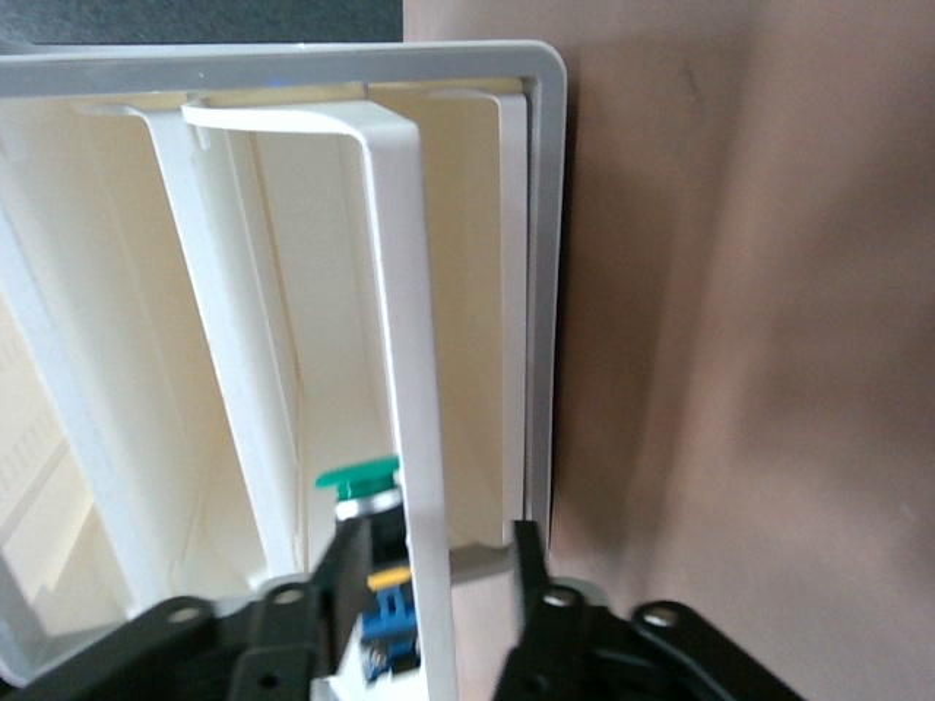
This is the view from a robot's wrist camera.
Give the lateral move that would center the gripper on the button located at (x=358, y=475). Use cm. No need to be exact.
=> Left 3 centimeters
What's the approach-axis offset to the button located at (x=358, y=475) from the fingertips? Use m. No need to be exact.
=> Roughly 0.06 meters
